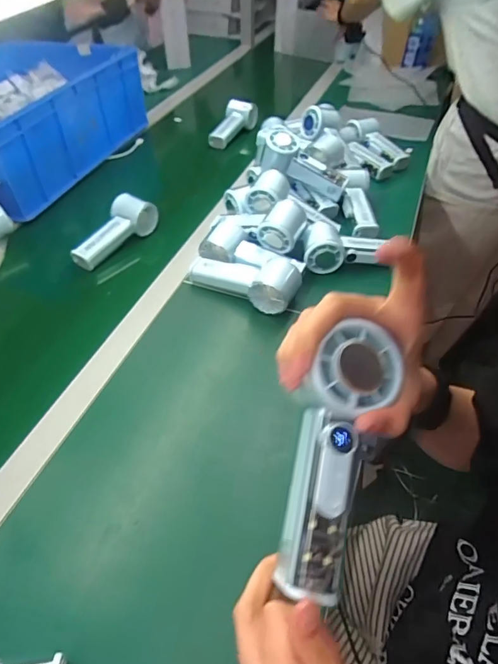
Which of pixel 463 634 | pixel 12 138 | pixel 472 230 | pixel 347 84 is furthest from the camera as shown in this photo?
pixel 347 84

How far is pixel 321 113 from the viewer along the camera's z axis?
0.83 m

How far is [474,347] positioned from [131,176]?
123.4 cm

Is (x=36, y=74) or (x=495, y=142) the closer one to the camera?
(x=495, y=142)

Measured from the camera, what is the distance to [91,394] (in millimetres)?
533

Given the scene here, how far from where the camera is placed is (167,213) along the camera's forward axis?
1.16 m

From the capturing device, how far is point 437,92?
1.17m

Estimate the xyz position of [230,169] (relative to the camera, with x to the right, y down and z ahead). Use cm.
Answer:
(-5.0, -42.9, 113.0)

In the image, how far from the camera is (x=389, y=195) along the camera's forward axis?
34.05 inches

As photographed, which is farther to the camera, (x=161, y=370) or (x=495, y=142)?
(x=495, y=142)

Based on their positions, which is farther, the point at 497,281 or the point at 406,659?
the point at 497,281

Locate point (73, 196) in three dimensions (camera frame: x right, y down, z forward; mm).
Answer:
(-405, -311, 975)

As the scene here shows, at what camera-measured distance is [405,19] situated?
94.9 cm

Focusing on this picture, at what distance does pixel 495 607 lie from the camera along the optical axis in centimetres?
36.3

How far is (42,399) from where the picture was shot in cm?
75.1

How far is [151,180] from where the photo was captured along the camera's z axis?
107.8 centimetres

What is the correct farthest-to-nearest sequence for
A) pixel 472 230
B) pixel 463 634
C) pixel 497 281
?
pixel 497 281
pixel 472 230
pixel 463 634

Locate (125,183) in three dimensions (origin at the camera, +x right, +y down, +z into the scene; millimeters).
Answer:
(-303, -364, 1040)

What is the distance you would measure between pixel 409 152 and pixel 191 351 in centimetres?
67.6

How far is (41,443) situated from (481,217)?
879mm

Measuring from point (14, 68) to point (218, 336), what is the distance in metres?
0.92

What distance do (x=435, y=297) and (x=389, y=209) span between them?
293 mm

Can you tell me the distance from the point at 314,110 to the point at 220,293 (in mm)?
452
